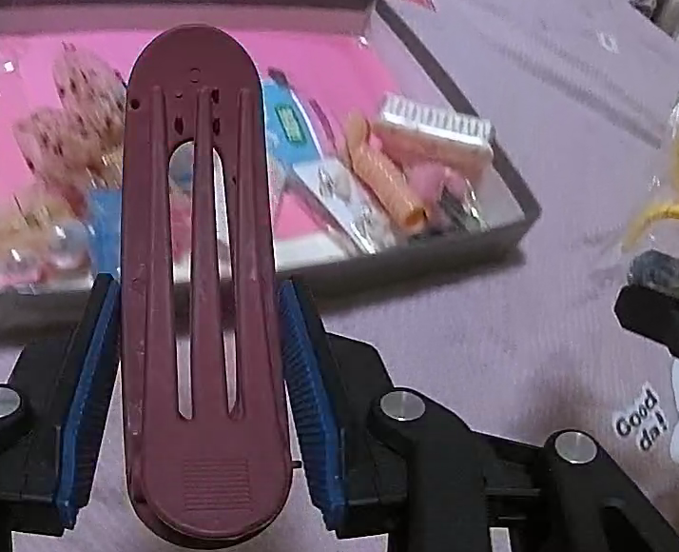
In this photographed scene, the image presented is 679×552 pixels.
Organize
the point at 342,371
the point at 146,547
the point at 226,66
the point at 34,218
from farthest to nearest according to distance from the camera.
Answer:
the point at 34,218 → the point at 146,547 → the point at 226,66 → the point at 342,371

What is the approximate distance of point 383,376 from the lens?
0.318 ft

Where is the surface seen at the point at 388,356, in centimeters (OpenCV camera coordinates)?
(2.4, 3.9, 28.2)

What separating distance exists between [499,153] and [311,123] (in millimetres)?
120

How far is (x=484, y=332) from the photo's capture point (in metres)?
0.312

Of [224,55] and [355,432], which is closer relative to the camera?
[355,432]

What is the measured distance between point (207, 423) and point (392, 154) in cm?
27.7

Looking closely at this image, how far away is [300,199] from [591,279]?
0.201 meters

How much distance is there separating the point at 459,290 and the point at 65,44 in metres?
0.288

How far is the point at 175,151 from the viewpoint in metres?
0.124

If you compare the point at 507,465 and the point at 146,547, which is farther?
the point at 146,547

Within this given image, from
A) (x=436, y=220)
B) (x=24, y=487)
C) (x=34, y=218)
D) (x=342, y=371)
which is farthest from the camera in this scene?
(x=436, y=220)

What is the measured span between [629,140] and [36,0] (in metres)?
0.501

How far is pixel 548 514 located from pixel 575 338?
28.0 cm

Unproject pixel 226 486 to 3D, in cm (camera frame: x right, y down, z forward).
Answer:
(-1.8, 3.8, 9.8)

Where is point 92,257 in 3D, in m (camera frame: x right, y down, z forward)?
(-0.102, -0.006, 0.229)

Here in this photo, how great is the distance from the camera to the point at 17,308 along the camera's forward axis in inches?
7.95

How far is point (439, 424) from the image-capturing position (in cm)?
8.5

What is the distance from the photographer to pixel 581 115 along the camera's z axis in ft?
1.566

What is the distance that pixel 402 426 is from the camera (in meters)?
0.084

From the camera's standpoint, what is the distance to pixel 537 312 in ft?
1.095

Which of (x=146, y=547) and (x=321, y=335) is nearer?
(x=321, y=335)

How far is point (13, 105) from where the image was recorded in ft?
0.929
